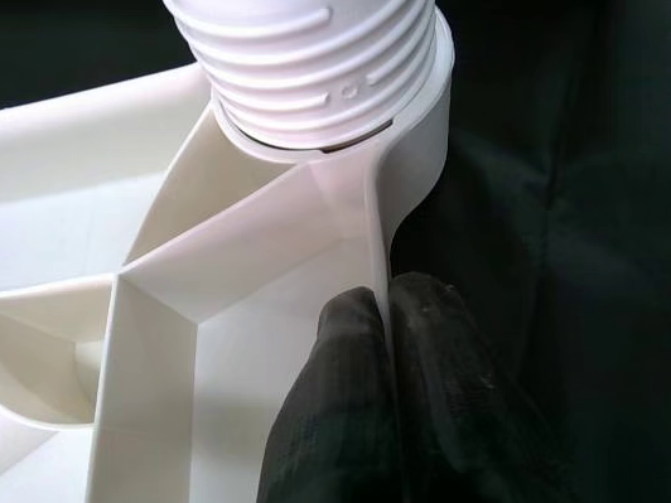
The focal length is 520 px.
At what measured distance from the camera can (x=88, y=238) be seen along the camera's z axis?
0.616 feet

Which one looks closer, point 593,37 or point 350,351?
point 350,351

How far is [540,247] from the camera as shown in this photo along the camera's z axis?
0.449 ft

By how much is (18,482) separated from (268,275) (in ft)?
0.33

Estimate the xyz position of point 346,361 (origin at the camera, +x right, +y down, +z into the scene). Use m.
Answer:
(0.001, 0.014, 0.067)

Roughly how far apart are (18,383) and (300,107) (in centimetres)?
11.0

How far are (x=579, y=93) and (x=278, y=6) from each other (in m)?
0.11

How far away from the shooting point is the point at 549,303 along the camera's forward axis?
0.13m

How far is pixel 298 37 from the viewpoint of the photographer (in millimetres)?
91

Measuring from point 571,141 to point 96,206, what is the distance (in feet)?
0.54

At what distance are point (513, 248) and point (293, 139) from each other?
0.07 metres

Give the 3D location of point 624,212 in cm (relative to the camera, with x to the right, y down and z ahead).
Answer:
(7.7, -1.0, 13.6)

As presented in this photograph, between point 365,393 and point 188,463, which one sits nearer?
point 365,393

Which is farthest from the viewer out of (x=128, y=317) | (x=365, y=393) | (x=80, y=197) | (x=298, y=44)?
(x=80, y=197)

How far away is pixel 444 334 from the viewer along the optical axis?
2.71 inches

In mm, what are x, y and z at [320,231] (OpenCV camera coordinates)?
(-4, -5, 136)

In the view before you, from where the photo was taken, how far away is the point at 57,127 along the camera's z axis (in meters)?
0.18

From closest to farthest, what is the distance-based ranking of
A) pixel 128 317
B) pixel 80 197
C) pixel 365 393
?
pixel 365 393, pixel 128 317, pixel 80 197

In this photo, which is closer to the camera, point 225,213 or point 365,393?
point 365,393

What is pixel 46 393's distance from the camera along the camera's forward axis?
145 mm

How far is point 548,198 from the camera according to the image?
0.14m

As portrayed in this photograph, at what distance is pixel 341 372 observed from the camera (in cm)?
6.5
